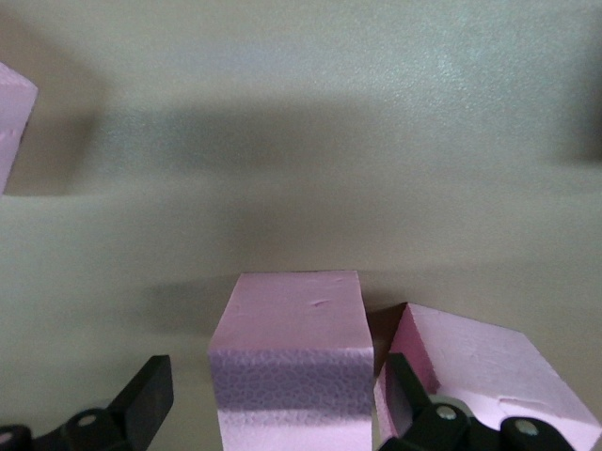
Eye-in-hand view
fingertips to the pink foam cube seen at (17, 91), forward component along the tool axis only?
Only counting the approach direction, the pink foam cube seen at (17, 91) is forward of the fingertip plane by 0.010 m.
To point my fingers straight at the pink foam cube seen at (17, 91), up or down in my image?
In image space, the end effector points at the pink foam cube seen at (17, 91) after moving up.
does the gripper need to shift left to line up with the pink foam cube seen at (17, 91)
yes
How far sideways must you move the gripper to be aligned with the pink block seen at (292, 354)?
Measured left/right from the fingertips, the pink block seen at (292, 354) sits 0.007 m right.
